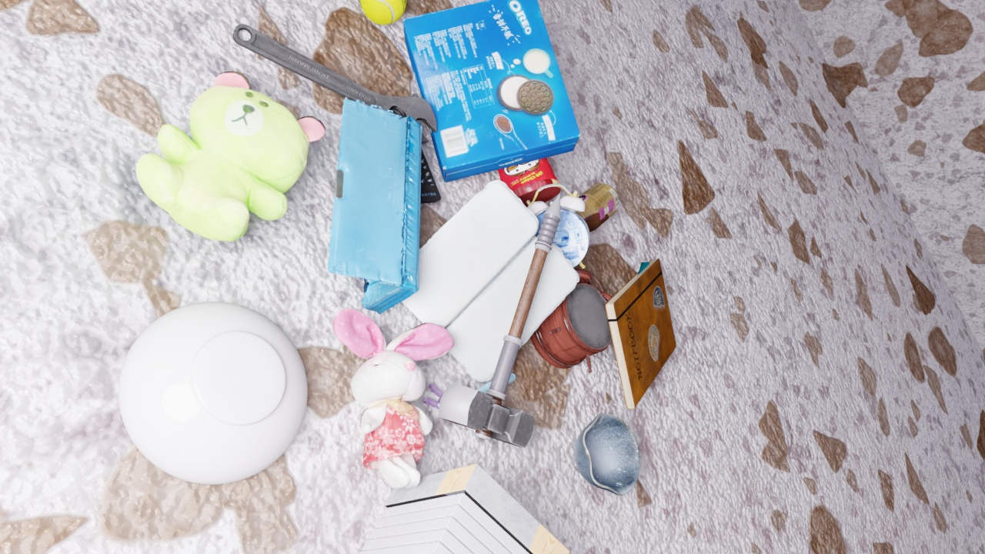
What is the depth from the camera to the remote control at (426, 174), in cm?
94.9
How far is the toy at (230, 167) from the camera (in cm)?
73.4
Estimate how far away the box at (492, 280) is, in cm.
90.2
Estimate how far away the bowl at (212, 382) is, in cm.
66.4
